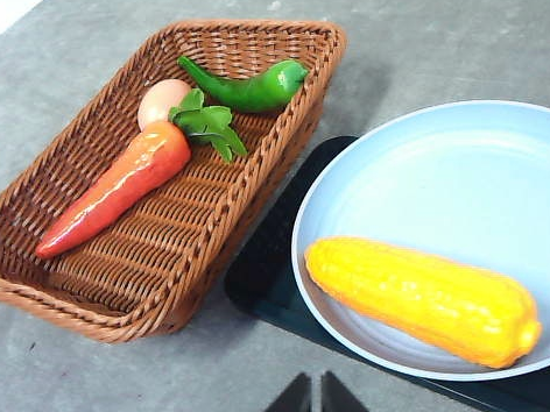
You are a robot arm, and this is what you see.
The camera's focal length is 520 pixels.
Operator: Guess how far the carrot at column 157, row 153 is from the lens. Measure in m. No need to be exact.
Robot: 0.39
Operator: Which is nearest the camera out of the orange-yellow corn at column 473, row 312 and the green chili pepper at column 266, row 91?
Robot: orange-yellow corn
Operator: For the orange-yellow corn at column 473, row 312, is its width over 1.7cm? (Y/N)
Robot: Y
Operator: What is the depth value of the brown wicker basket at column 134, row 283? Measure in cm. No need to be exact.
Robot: 36
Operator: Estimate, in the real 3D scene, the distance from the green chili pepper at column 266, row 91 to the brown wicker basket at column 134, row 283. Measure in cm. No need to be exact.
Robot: 17
